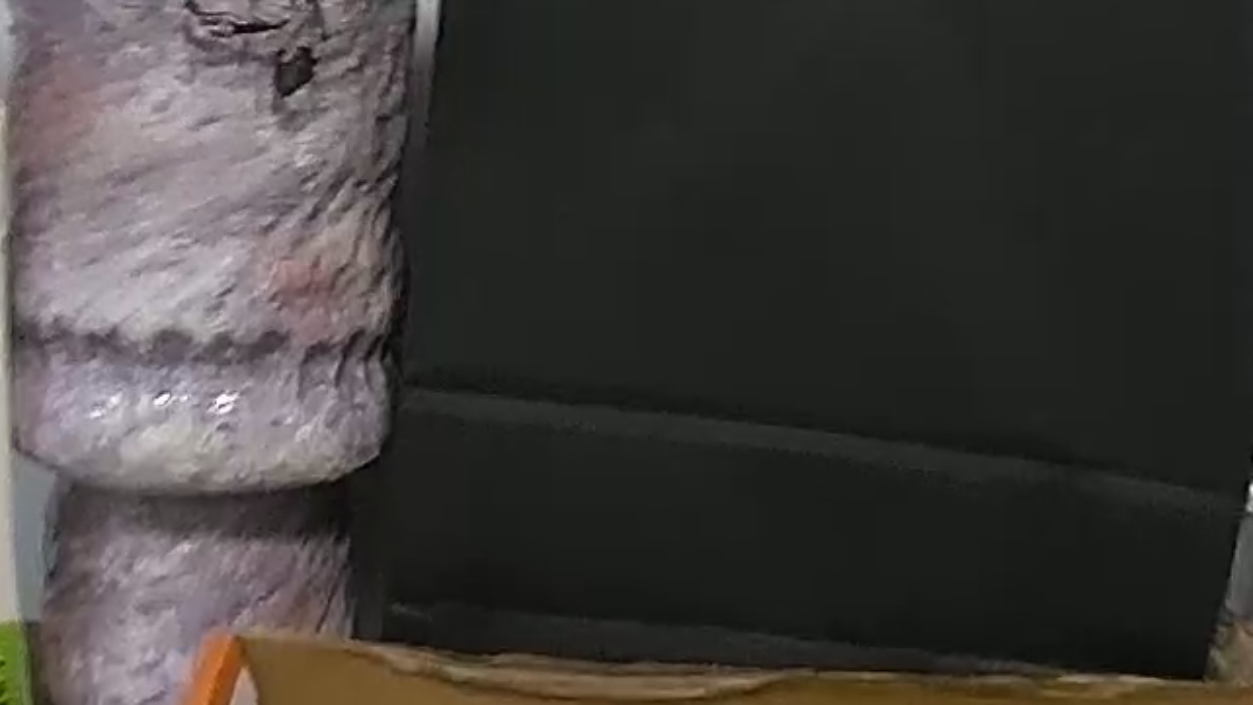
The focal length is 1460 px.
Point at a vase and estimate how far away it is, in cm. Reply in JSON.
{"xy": [205, 143], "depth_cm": 37.5}
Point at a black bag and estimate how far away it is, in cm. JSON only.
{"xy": [857, 168], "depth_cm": 38.1}
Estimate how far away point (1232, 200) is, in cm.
36.3
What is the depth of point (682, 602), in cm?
41.7
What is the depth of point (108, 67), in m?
0.371
